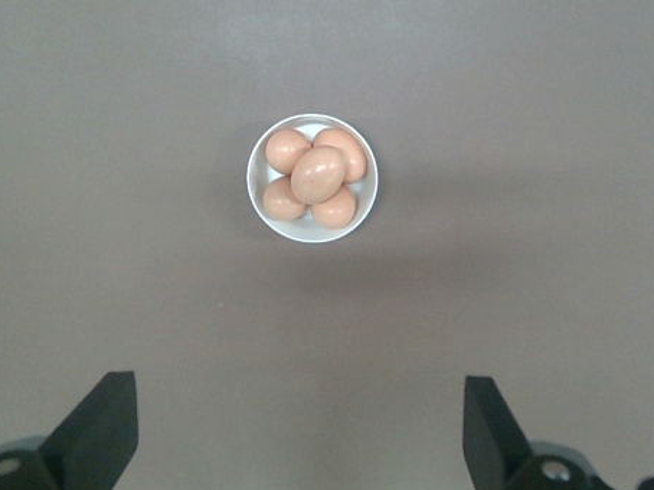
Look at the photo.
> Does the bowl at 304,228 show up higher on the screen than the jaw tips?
yes
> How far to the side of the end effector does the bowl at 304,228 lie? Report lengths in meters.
0.021 to the left
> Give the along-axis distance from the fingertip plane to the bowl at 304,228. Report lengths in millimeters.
361
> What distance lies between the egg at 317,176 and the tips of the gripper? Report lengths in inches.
12.9
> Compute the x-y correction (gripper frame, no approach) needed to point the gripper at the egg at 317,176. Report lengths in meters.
0.007 to the left, then 0.031 up
